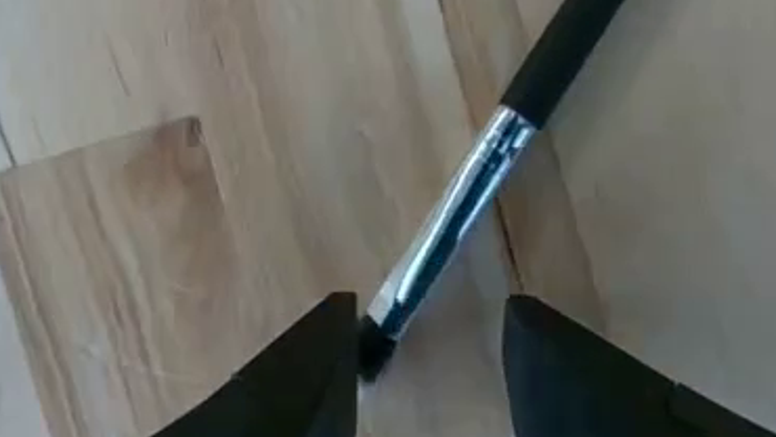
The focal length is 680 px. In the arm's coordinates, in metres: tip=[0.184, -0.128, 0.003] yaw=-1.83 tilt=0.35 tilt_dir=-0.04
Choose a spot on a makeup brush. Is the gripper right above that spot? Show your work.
Makeup brush: pixel (586, 7)
Spot straight below the gripper: (443, 324)
Gap right in the picture ≈ 0.023 m
Gap up in the picture ≈ 0.052 m
Picture right, in the arm's axes = (cos(yaw), sin(yaw)) = (cos(-1.83), sin(-1.83)) = (-0.256, -0.967)
Picture up, in the arm's axes = (-sin(yaw), cos(yaw)) = (0.967, -0.256)
Move = gap right · picture right + gap up · picture up = 0.023 · (-0.256, -0.967) + 0.052 · (0.967, -0.256) = (0.044, -0.036) m
Goal = tip + move = (0.184, -0.128) + (0.044, -0.036) = (0.228, -0.164) m
Length of the move = √(0.044² + (-0.036)²) = 0.057 m
Lined up (within 0.02 m)? 0.057 ≥ 0.02, so no
